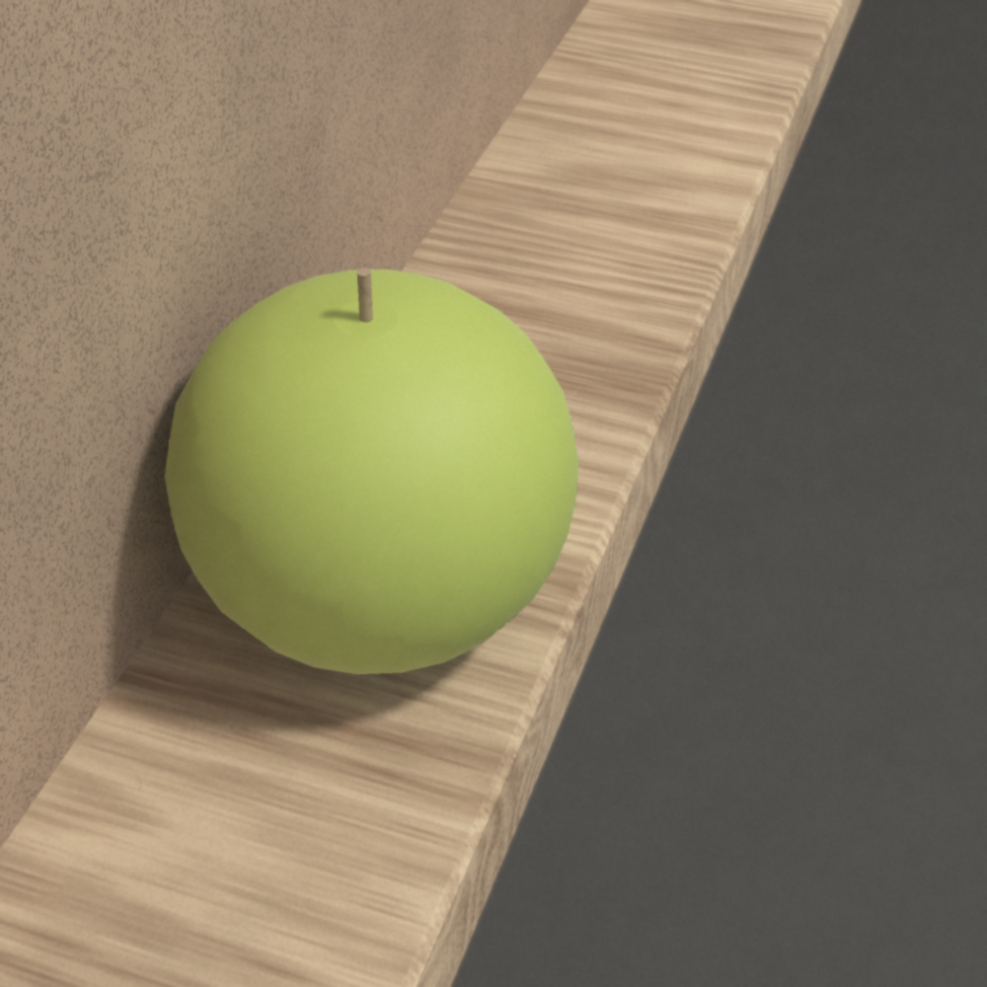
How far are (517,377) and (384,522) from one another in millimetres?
39

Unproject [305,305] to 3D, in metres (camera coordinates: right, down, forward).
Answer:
(-0.035, -0.035, 0.307)

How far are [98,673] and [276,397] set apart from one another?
7.3 centimetres

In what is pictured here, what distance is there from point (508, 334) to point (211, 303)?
0.211 feet

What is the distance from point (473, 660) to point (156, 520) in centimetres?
7.0

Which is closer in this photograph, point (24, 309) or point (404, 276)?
point (24, 309)

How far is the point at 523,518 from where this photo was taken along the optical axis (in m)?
0.300

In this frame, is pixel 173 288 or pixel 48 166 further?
pixel 173 288

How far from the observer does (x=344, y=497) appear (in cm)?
28.6

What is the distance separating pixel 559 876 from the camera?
113.4 centimetres

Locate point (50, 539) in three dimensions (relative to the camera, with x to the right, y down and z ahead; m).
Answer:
(-0.078, 0.008, 0.294)

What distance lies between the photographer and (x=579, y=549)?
0.363 metres

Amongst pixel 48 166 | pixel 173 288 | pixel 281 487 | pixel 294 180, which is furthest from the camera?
pixel 294 180

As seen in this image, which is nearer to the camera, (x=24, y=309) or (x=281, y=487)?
(x=24, y=309)

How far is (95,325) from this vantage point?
0.956ft

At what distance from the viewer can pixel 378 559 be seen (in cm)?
29.0

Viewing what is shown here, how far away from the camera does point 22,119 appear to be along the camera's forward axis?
0.836 ft

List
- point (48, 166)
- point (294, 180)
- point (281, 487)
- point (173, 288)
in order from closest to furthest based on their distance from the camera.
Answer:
point (48, 166), point (281, 487), point (173, 288), point (294, 180)

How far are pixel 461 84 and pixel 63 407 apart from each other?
0.201 metres

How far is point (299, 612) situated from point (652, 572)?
3.503 feet

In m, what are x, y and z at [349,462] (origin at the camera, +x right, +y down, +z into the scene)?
(-0.025, -0.005, 0.287)

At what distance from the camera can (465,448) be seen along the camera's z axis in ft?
0.956

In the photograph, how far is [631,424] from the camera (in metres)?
0.395
